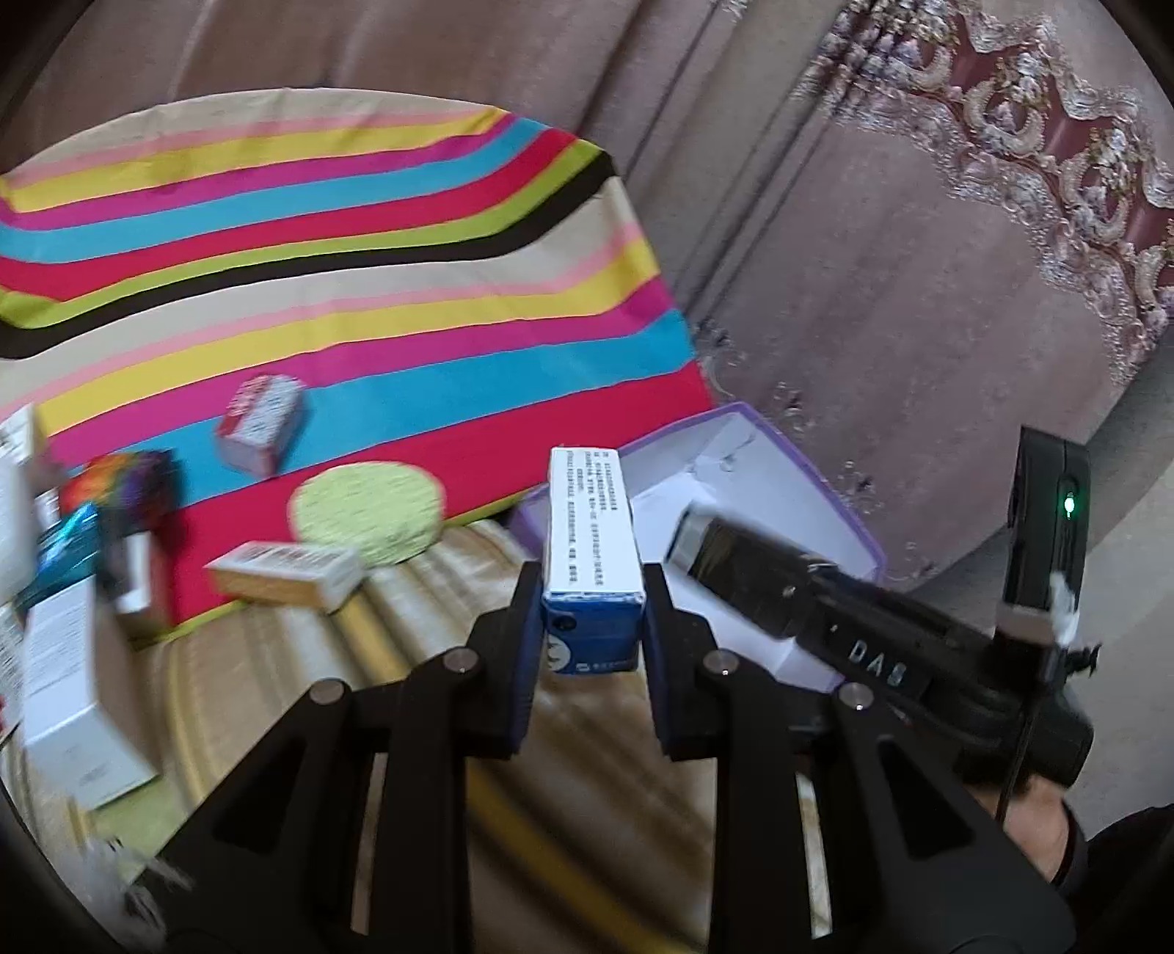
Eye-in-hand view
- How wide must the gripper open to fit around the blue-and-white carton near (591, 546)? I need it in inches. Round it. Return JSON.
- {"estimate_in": 1}
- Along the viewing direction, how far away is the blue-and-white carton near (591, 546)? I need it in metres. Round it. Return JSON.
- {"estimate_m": 0.12}
